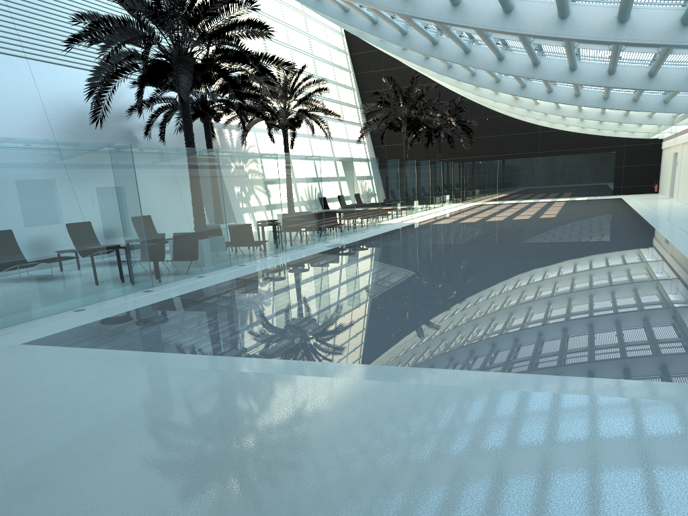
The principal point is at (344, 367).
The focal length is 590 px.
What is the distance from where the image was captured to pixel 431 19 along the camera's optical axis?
10831 mm

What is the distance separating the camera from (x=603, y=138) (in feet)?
122

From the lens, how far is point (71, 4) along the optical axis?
18519 mm

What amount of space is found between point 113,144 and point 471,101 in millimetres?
34406

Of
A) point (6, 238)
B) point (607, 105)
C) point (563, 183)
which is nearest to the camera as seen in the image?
point (6, 238)

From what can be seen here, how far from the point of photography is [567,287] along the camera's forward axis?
9.20m

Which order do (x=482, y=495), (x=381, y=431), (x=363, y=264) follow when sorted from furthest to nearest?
(x=363, y=264) → (x=381, y=431) → (x=482, y=495)

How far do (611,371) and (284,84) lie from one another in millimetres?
23447

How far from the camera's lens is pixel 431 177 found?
31140 mm

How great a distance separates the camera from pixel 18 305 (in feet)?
28.8

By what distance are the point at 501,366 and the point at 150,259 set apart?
26.6ft

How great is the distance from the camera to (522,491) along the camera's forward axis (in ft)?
10.8

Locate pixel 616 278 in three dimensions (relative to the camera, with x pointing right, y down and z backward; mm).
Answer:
(4498, -1461, -9671)

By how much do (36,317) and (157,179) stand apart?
3902 mm

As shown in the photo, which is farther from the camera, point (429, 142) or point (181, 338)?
point (429, 142)

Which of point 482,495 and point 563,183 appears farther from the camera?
point 563,183

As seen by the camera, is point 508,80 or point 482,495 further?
point 508,80

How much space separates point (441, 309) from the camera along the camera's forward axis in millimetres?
8208

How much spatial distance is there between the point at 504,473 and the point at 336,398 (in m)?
1.78

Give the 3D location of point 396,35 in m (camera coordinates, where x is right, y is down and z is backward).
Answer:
(1.49, -9.47, -16.76)

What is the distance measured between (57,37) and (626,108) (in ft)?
61.4

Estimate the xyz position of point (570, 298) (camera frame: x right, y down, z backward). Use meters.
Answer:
(3.24, -0.98, -8.37)

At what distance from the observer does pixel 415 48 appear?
16667 mm
